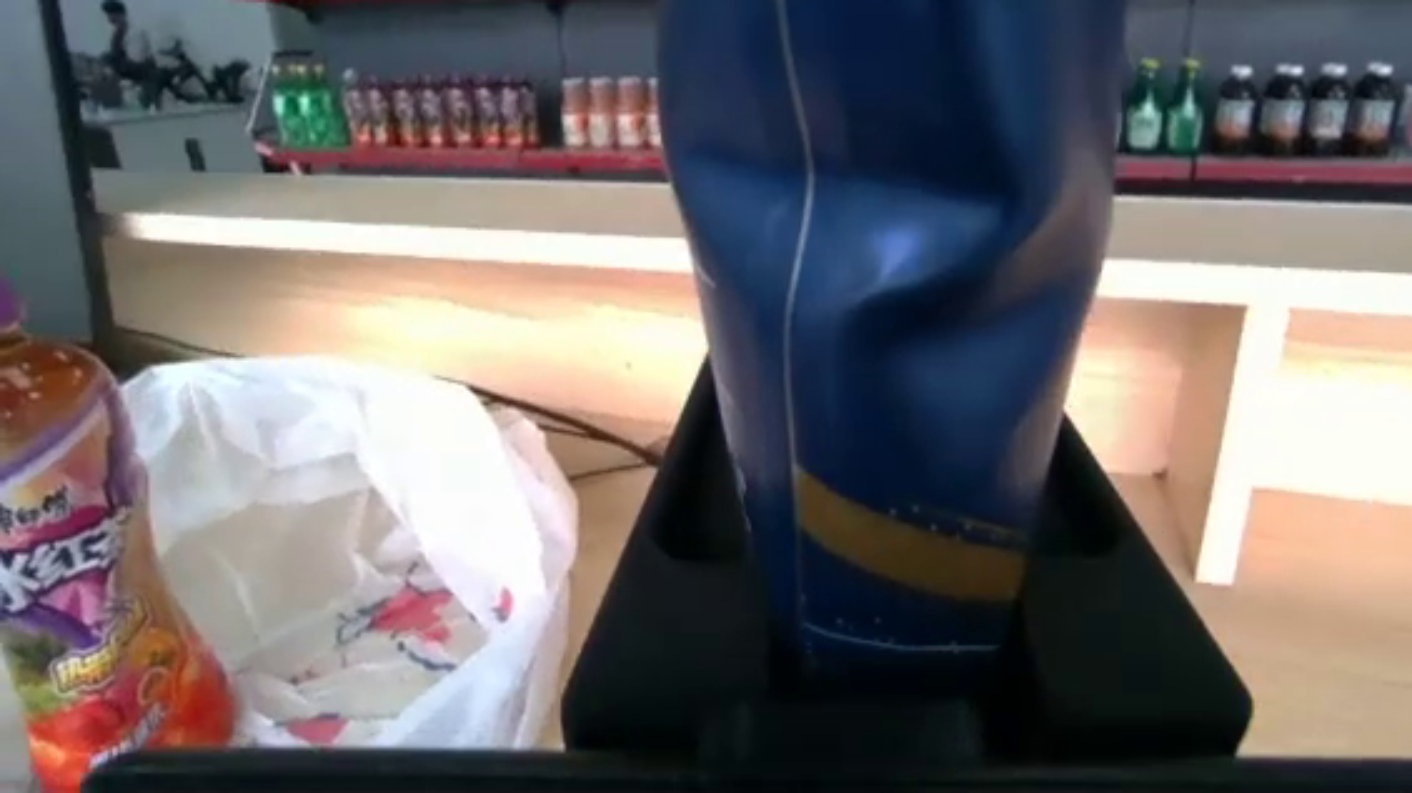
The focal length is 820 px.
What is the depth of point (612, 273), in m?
0.590
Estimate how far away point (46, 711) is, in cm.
31.1
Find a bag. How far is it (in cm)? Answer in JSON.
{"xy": [364, 509], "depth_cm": 46.8}
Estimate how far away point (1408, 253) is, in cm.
38.1
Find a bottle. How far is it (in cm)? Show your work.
Pixel: (1333, 93)
Endpoints: (1322, 157), (1334, 63)
Span in the image = sqrt((1334 - 1322)^2 + (157 - 63)^2) = 95 px
Real span: about 18.8 cm
Depth = focal length * real span / span in the image = 820 * 18.8 / 95 = 162.3 cm
